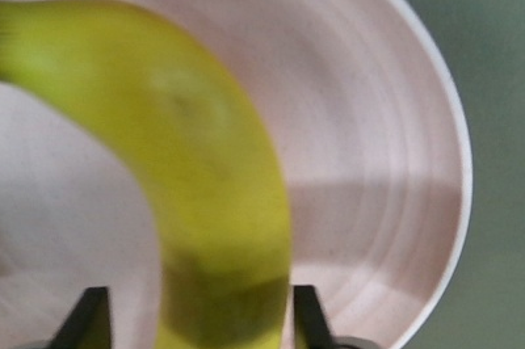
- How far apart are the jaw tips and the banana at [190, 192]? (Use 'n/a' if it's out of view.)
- 5.7 centimetres
